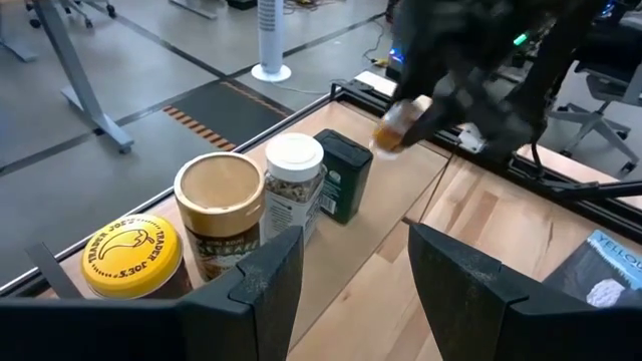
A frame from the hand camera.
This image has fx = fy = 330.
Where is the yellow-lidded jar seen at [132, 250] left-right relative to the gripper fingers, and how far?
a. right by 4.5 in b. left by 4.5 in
b
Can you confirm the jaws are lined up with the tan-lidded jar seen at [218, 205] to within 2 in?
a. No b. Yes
a
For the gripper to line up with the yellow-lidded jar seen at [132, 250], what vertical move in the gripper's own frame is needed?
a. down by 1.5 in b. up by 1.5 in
a
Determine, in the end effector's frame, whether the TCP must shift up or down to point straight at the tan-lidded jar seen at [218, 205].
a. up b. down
b
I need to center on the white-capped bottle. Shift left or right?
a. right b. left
b
